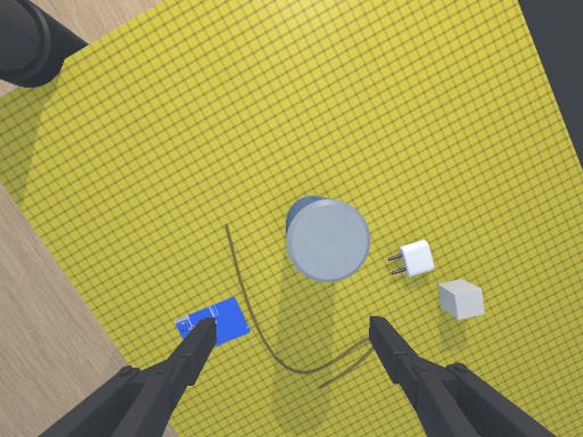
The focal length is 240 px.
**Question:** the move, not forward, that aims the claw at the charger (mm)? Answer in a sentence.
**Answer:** It needs 152 mm right and 2 mm up.

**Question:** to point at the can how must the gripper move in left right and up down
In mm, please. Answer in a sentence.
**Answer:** Adjust 26 mm right and 47 mm up.

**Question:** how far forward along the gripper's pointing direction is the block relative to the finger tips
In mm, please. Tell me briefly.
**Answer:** Still 139 mm.

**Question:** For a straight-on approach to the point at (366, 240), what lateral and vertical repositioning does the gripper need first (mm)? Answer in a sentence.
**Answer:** Go 56 mm right and 45 mm up.

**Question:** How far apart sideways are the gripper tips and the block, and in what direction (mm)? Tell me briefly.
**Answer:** Probably 202 mm right.

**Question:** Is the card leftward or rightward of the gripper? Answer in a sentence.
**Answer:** That's left.

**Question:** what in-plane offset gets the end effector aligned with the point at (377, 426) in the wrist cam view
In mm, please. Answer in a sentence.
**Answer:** Move 121 mm right and 246 mm down to align with the point at (377, 426).

